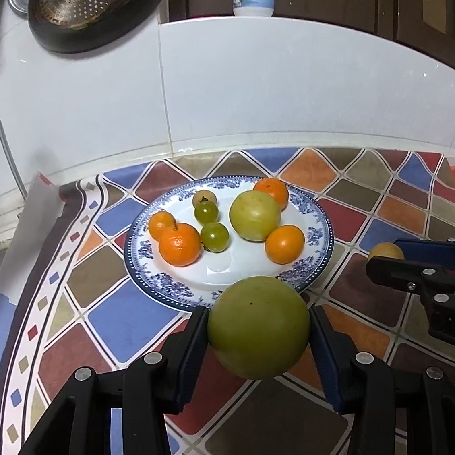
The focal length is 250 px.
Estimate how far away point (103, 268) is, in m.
0.23
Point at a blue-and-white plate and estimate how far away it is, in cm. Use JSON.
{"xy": [197, 284], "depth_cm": 20.7}
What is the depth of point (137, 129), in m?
0.30
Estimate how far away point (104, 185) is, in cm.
31.2
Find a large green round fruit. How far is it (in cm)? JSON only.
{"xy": [259, 320], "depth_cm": 9.5}
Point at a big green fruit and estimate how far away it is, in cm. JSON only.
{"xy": [255, 213], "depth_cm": 22.6}
